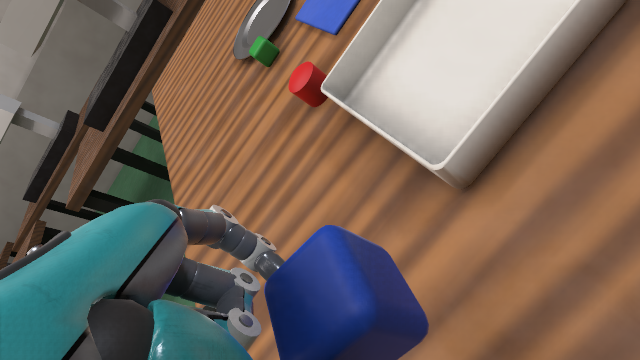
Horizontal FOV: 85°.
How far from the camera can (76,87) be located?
3838mm

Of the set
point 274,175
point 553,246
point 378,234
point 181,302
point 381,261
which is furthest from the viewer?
point 181,302

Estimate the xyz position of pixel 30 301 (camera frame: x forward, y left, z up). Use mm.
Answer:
(45, 37, -15)

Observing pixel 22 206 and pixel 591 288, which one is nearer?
pixel 591 288

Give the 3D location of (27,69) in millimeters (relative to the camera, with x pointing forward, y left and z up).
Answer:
(3639, 3015, 1139)

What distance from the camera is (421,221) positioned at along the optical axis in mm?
233

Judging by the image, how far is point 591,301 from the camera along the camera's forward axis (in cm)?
15.8

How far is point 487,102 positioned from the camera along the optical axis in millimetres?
228

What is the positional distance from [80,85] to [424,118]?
4.585 meters

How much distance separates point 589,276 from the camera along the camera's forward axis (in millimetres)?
161

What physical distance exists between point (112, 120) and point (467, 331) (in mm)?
1644

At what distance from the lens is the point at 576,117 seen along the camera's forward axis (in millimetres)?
190

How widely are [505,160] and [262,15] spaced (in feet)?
1.626

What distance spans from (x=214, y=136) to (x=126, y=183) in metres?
4.040

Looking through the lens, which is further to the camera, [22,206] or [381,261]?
[22,206]

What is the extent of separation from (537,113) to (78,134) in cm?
267.5

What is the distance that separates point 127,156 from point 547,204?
224.3 cm

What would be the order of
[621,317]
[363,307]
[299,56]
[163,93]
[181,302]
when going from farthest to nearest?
[181,302] > [163,93] > [299,56] > [621,317] > [363,307]

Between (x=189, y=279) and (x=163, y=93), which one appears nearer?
(x=189, y=279)

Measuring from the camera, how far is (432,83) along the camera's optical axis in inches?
10.53

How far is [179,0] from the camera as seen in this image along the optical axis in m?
1.433

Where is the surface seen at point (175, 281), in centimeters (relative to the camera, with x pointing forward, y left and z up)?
(9.2, 3.8, -2.6)

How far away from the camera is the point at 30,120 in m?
2.448
